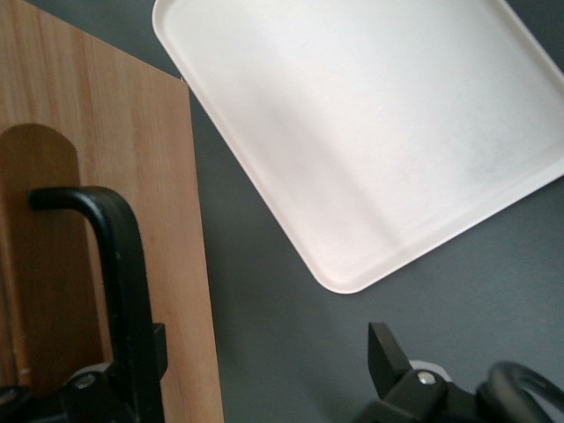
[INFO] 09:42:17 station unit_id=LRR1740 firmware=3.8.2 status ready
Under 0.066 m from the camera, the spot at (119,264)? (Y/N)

N

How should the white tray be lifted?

By its rim, keeping it level

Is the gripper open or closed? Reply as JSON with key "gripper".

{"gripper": "open"}

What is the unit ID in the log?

LRR1740

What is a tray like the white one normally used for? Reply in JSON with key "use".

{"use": "holding or carrying items"}

